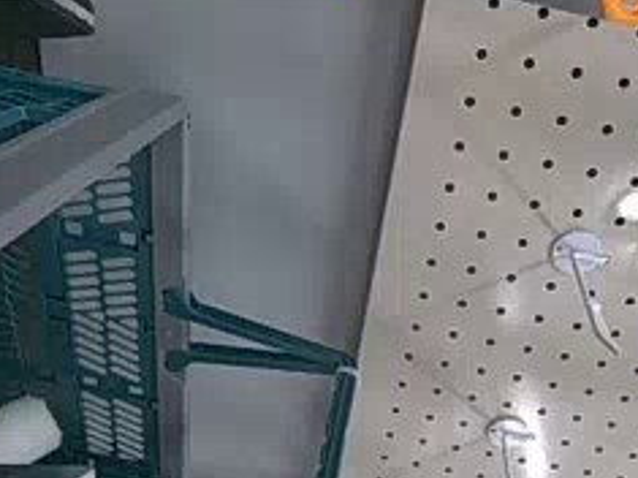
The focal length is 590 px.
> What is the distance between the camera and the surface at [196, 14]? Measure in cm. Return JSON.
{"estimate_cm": 40.2}
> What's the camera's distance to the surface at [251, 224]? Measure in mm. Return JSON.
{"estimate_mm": 467}
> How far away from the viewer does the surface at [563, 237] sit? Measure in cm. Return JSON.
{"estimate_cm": 38.5}
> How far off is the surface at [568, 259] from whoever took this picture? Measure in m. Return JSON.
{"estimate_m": 0.392}
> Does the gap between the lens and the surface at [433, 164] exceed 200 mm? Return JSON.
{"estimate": true}
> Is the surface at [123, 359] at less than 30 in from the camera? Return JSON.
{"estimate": true}
